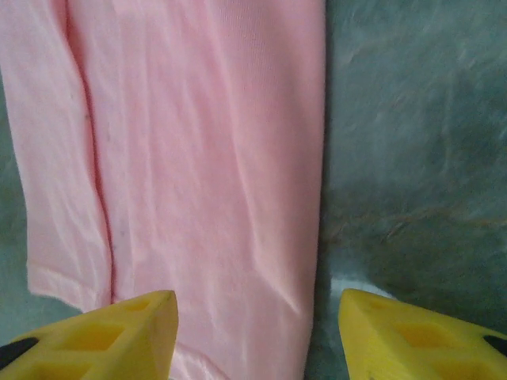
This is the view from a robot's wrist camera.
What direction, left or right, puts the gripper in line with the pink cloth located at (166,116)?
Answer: left
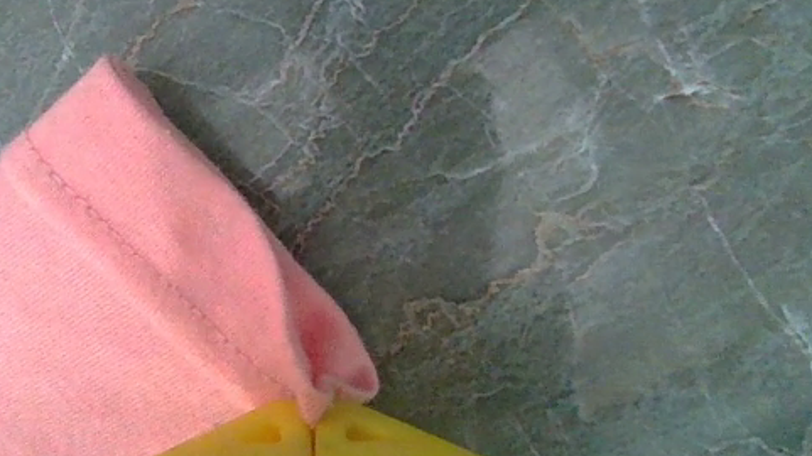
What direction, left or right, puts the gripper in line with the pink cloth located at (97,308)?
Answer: left
